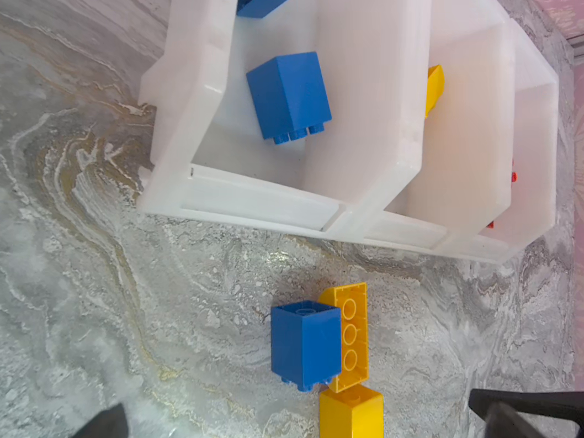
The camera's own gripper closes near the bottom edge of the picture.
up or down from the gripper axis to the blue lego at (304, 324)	down
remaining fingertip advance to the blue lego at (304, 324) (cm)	10.2
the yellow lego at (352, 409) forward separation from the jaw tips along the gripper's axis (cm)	9.8
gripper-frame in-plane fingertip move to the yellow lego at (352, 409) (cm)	right: 3.0, then down: 12.4
